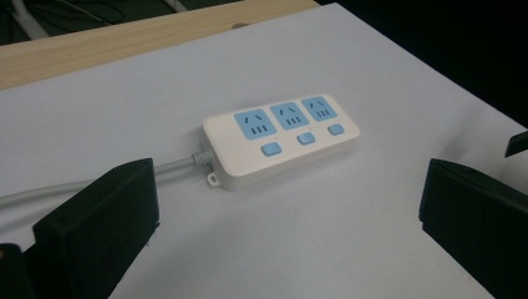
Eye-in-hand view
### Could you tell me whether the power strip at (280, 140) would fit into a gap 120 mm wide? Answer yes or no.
yes

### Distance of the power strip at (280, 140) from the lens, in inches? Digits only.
10.4

